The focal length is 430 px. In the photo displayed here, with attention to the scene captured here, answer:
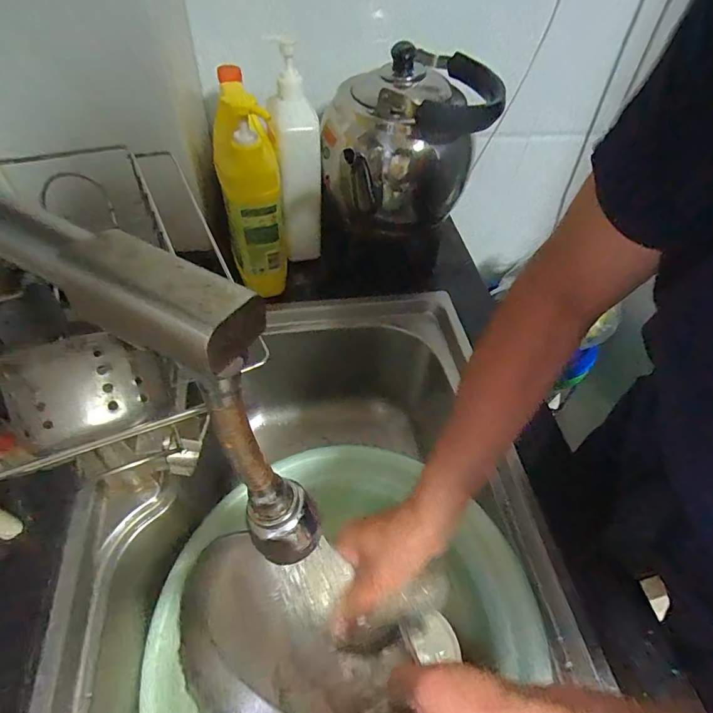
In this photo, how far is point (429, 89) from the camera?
50.6cm

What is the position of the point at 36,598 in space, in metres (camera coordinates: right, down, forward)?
(-0.276, 0.208, 0.366)

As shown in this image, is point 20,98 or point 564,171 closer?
point 20,98

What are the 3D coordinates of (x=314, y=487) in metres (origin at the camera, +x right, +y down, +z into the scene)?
(-0.053, 0.166, 0.539)

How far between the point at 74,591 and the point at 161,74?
59.0 centimetres

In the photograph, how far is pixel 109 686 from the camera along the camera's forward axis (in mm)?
394

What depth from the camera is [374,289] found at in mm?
656

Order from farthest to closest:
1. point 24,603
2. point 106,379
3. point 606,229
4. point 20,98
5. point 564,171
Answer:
point 564,171 → point 20,98 → point 24,603 → point 606,229 → point 106,379

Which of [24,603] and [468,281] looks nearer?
[24,603]

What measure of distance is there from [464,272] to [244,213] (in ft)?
1.144

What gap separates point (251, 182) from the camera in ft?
1.474

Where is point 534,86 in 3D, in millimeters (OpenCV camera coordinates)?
(284, -430, 678)

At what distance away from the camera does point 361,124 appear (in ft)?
1.699

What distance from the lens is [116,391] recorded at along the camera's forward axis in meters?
0.185

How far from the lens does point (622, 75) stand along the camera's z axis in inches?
26.97

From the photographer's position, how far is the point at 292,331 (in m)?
0.584

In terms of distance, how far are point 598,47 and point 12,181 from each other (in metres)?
0.789

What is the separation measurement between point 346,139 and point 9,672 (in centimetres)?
61.4

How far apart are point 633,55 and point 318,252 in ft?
1.904

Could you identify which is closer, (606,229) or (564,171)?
(606,229)

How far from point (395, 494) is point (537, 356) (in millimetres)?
271

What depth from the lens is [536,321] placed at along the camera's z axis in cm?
32.1

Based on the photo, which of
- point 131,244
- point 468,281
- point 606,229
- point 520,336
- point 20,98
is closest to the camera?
point 131,244
